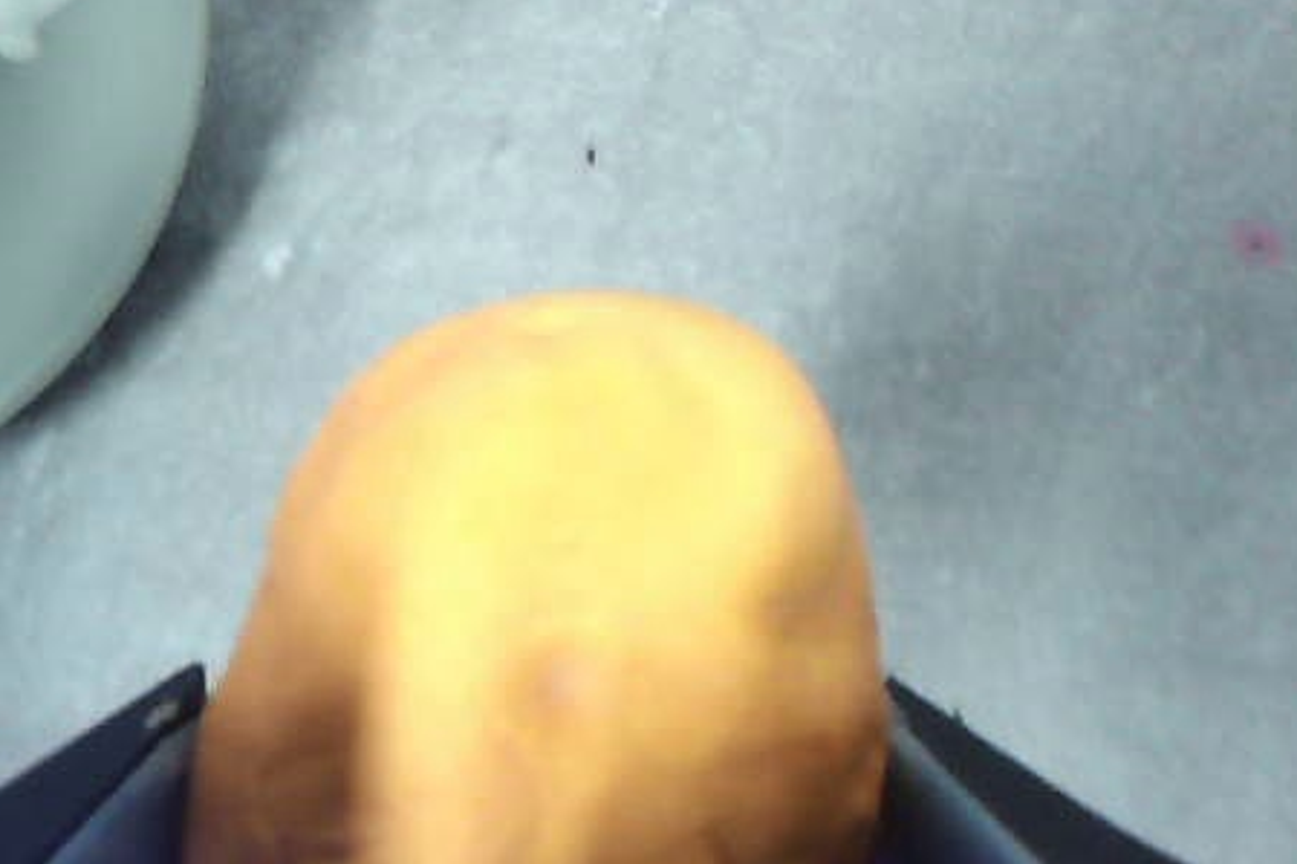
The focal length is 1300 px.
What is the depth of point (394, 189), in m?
0.345
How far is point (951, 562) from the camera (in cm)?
30.2
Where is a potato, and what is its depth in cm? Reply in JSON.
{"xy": [538, 715], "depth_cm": 9.7}
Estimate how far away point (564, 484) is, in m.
0.107
